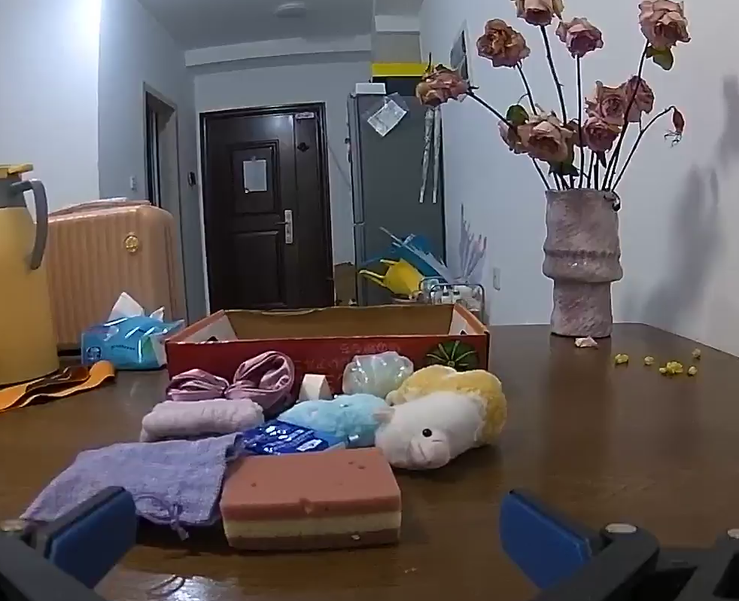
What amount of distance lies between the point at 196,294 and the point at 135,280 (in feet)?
13.64

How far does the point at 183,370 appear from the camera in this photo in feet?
1.79

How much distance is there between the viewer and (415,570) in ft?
0.88

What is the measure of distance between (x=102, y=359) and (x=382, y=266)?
8.511 ft

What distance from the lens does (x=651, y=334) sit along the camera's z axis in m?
0.90

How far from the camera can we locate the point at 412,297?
2.96m

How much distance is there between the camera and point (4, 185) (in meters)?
0.65

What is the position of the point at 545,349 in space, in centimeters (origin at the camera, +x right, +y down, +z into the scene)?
(25.9, 6.8, 79.3)

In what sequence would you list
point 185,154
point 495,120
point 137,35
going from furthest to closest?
point 185,154
point 137,35
point 495,120

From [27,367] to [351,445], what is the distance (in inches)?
20.61

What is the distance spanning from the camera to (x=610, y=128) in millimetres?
734

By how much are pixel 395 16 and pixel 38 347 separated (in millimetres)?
3885

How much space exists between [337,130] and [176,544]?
5.03 m

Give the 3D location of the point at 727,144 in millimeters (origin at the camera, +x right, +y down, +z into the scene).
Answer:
(553, -254, 713)

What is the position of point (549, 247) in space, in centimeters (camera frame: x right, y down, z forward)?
(29.7, -9.1, 88.9)

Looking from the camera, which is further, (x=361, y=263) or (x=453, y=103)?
(x=361, y=263)

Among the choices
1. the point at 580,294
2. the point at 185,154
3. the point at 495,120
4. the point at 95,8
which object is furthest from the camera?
the point at 185,154

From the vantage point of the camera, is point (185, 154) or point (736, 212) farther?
point (185, 154)

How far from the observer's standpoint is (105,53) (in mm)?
2875

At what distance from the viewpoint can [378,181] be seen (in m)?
3.38

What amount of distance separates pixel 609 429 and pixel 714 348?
45.1 cm

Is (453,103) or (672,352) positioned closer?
(672,352)

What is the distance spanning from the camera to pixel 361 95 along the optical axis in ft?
10.92
